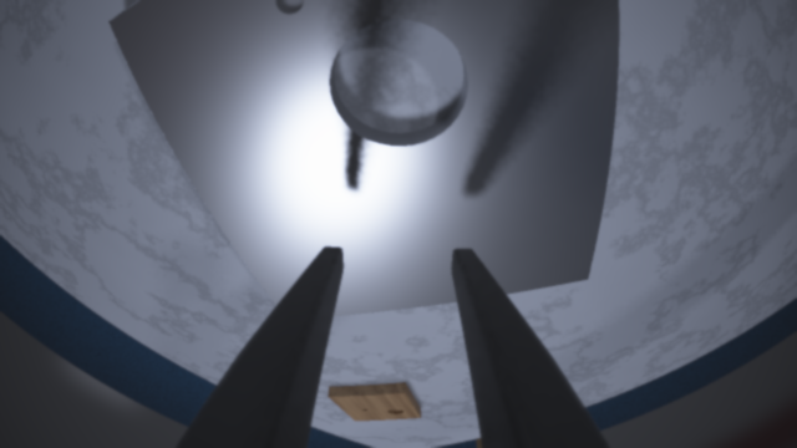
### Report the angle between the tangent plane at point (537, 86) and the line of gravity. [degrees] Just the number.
90

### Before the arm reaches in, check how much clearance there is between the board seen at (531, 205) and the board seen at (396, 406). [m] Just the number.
0.115

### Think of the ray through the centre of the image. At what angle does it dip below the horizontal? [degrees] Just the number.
48

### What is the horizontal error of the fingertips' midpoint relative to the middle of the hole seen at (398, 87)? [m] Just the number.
0.053

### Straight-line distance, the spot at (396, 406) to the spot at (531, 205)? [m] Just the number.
0.226

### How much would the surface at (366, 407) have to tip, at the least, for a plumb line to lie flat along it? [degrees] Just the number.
90

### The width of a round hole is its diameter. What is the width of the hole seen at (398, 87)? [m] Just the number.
0.044

